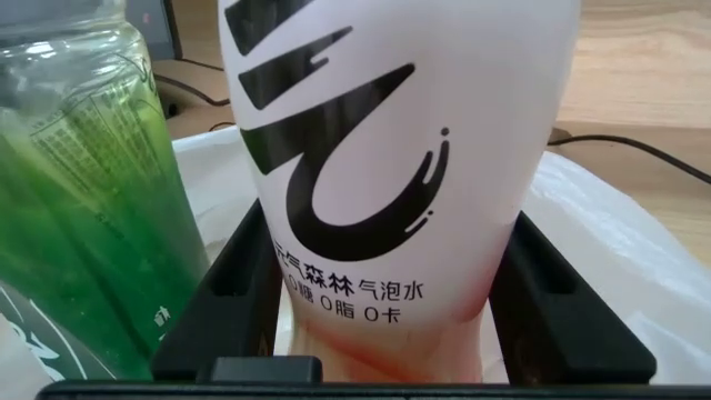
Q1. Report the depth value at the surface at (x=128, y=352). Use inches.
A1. Roughly 4.5 in

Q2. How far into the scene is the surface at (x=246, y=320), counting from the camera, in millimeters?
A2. Roughly 72 mm

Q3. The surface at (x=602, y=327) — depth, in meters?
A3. Roughly 0.068 m

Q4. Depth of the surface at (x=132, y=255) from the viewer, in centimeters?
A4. Roughly 10.9 cm

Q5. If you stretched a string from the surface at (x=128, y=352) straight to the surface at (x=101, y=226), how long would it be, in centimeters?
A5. Roughly 4.4 cm

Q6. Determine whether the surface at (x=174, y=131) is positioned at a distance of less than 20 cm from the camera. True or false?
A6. False

